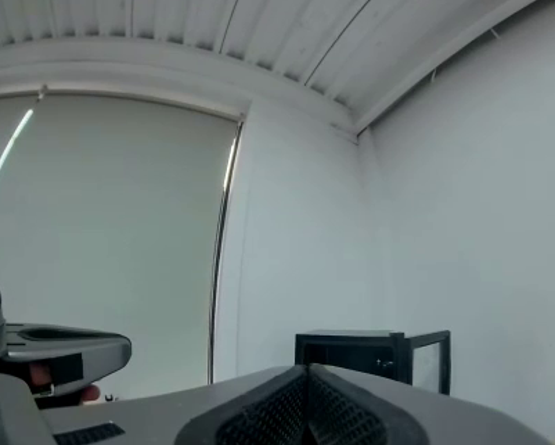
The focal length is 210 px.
(1) How far is the surface at x=390, y=207 located from the surface at x=428, y=282?
1. 655 mm
2. 1077 mm
Solution: 1. 655 mm
(2) How far is the surface at x=183, y=255 located from the surface at x=402, y=268?
1. 1441 mm
2. 2564 mm
Solution: 1. 1441 mm
(3) How far is the surface at x=457, y=236 located from the surface at x=450, y=147?
1. 298 mm
2. 427 mm
3. 207 mm
4. 613 mm
Solution: 4. 613 mm
(4) As seen in the photo, which lies farther from the camera: the surface at x=390, y=207 or the surface at x=450, y=147?
1. the surface at x=450, y=147
2. the surface at x=390, y=207
Solution: 2. the surface at x=390, y=207
(5) What depth would a depth sensor at the camera report for the surface at x=428, y=282?
1. 5329 mm
2. 3104 mm
3. 1053 mm
4. 1808 mm
Solution: 3. 1053 mm
(6) Which is the far one, the surface at x=402, y=268 or the surface at x=457, y=236?
1. the surface at x=457, y=236
2. the surface at x=402, y=268
Solution: 2. the surface at x=402, y=268
(7) What is the distance between the camera and the surface at x=457, y=293?
1. 235 mm
2. 560 mm
3. 363 mm
4. 864 mm
Solution: 4. 864 mm
(8) Need depth of the surface at x=183, y=255 from the camera.
1. 873 mm
2. 1761 mm
3. 1240 mm
Solution: 3. 1240 mm
